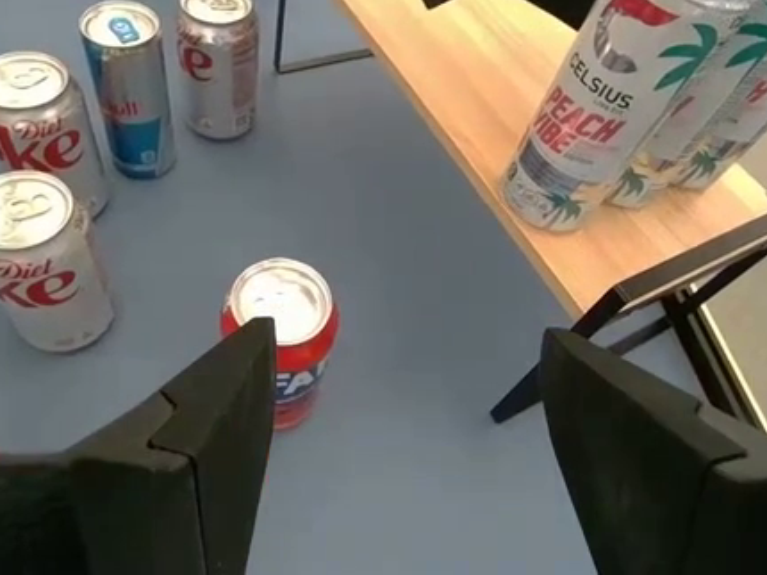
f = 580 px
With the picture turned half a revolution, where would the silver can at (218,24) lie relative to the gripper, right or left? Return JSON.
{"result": "right"}
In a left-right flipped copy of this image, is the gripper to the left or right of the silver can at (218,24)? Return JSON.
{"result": "left"}
